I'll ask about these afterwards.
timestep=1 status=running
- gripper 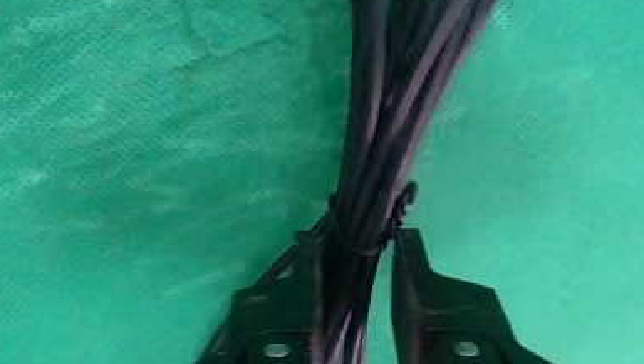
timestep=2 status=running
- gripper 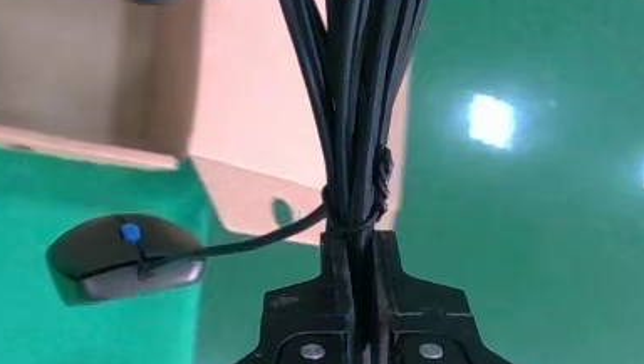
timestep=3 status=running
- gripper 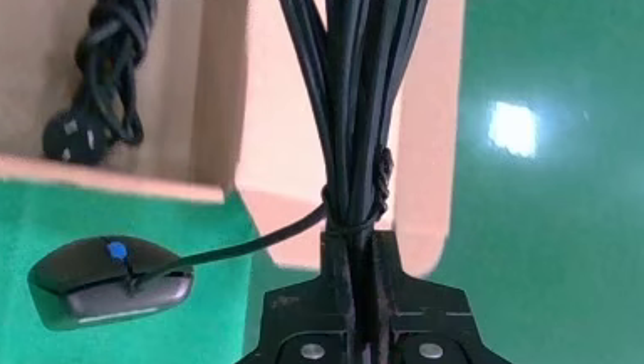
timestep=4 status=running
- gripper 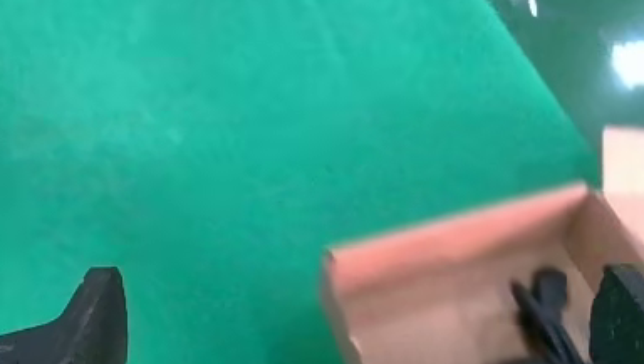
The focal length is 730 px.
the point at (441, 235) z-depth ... 16.7 inches.
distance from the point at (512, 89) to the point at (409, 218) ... 6.3 inches.
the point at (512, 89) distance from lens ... 23.0 inches.
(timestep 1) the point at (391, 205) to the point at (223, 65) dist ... 1.9 inches.
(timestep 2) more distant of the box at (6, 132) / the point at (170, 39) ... The point at (170, 39).
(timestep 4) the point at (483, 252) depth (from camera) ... 17.8 inches.
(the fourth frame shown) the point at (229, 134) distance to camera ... 21.0 inches.
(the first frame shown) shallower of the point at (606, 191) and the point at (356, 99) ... The point at (356, 99).
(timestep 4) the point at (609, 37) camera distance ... 25.2 inches.
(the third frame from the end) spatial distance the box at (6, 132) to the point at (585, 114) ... 22.7 inches.
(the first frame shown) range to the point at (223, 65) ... 6.4 inches.
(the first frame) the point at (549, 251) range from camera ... 7.3 inches.
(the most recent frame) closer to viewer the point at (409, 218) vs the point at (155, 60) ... The point at (409, 218).
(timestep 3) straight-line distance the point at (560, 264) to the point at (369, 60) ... 22.3 inches.
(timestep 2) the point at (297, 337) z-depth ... 4.7 inches.
